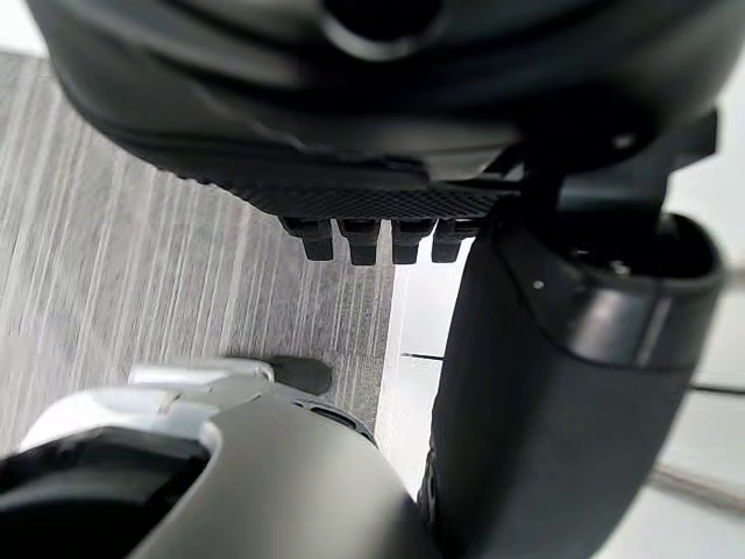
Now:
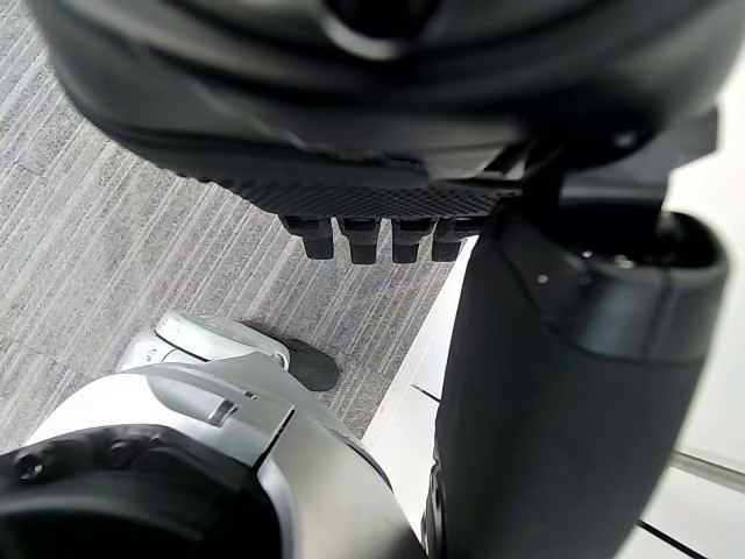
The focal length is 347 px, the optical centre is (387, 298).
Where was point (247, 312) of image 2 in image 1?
[220, 346]
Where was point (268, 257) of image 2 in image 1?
[219, 290]
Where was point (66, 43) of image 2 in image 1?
on the gripper
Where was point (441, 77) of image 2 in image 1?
on the gripper
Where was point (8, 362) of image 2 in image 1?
hidden
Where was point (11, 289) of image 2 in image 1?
out of view
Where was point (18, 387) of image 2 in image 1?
hidden
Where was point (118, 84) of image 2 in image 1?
on the gripper
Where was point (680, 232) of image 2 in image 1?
on the gripper
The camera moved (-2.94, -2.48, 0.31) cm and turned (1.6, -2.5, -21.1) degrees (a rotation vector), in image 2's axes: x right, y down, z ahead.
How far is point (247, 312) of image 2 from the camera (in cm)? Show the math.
Match in image 1: (220, 346)
Lens distortion: small
Corrected for the turn = (220, 346) rotated by (-1.6, 2.5, 21.1) degrees = (230, 295)
Disparity in x = 230 - 247 = -17 px
Pixels from centre = 230 - 387 = -157 px
Depth = (focal length · move right - pixels from centre · move ahead) / disparity = (347 · (-2.94) - (-157) · 0.31) / (-17) = (-1020.18 - (-48.67)) / (-17) = -971.51 / (-17) = 57.1 cm
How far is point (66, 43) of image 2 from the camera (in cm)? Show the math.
Match in image 1: it moves with the camera, so can't triangulate
Estimated depth ≈ 4.1 cm
